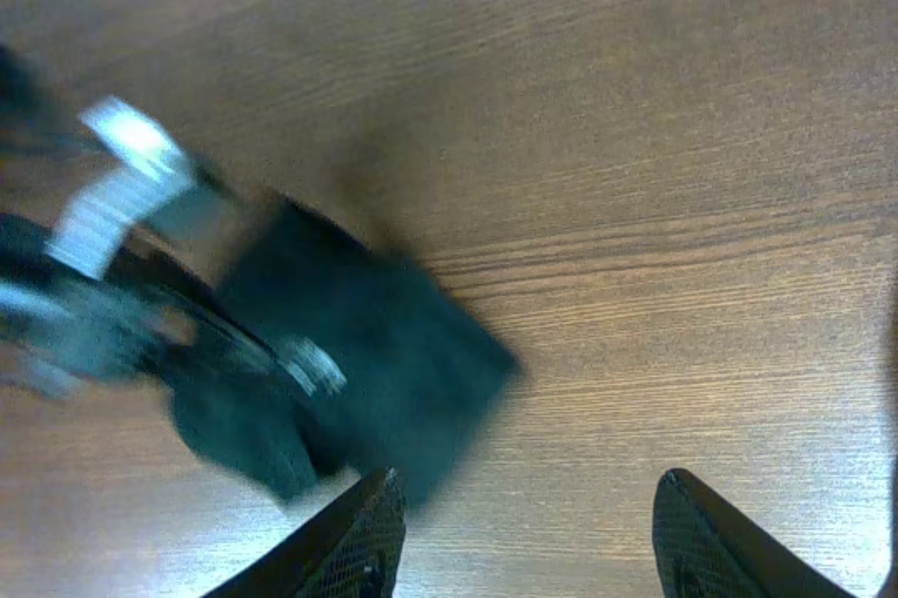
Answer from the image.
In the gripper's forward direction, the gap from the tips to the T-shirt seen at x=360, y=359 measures 0.24 m.
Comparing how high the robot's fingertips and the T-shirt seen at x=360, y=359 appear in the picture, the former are lower.
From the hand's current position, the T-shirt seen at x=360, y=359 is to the left.
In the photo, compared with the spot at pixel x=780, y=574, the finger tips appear higher.
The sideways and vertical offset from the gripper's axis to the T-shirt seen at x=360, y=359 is 0.11 m left and 0.12 m down.
